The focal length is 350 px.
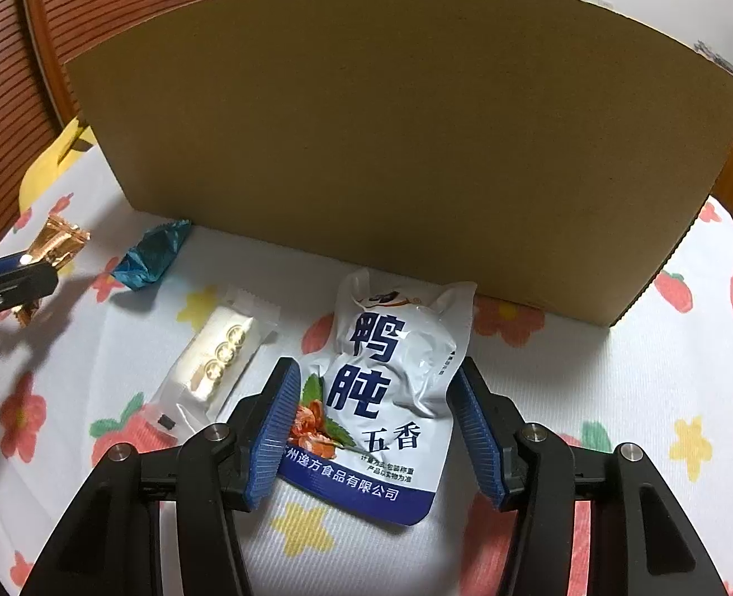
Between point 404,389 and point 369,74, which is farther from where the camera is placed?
point 404,389

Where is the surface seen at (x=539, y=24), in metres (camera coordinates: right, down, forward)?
(0.040, -0.063, 0.053)

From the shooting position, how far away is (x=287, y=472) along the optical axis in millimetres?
103

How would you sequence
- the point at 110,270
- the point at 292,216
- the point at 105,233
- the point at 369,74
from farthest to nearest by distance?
the point at 105,233, the point at 110,270, the point at 292,216, the point at 369,74

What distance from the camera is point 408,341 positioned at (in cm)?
10.9

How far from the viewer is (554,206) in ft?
0.310

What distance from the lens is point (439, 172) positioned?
0.334 ft

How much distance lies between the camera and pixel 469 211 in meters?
0.111

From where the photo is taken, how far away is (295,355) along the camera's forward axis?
0.134 m

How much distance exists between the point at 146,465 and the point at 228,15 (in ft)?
0.423

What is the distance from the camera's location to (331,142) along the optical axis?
106 mm

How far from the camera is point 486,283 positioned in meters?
0.137

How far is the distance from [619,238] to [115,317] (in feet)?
0.744

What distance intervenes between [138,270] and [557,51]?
18.4cm

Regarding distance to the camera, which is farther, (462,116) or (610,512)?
(462,116)

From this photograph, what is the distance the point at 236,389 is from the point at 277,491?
0.043 m

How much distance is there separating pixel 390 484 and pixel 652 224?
0.118 metres

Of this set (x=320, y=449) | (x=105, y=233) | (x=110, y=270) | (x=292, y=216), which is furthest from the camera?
(x=105, y=233)

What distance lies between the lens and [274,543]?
9.1cm

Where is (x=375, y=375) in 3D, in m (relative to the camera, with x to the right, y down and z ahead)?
(0.003, 0.024, 0.107)

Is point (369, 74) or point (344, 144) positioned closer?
point (369, 74)

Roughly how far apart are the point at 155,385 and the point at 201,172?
9.9 centimetres

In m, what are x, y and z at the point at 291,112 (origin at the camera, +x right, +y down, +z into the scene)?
(-0.025, -0.061, 0.100)
